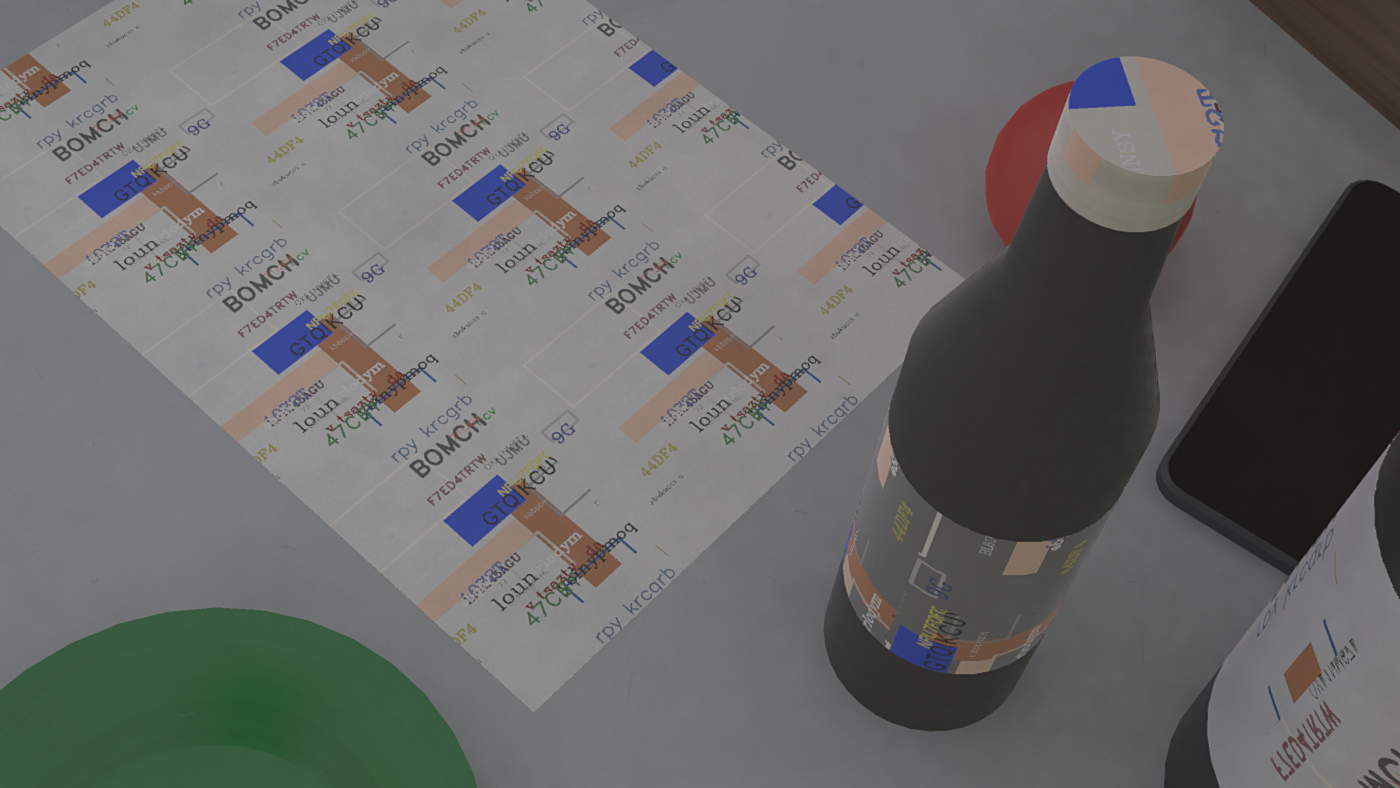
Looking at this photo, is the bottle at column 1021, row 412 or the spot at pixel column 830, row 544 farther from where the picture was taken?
the spot at pixel column 830, row 544
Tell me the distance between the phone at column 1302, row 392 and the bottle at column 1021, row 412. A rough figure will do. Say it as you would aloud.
twenty-three centimetres
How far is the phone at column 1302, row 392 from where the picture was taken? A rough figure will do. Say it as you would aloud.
fifty-nine centimetres
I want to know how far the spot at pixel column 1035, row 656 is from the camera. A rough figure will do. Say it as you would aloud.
fifty-four centimetres
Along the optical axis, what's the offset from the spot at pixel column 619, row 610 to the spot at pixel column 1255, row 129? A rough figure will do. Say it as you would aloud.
twelve centimetres
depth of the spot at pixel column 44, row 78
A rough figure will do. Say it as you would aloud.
sixty-three centimetres
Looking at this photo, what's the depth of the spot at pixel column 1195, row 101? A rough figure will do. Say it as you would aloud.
thirty-five centimetres
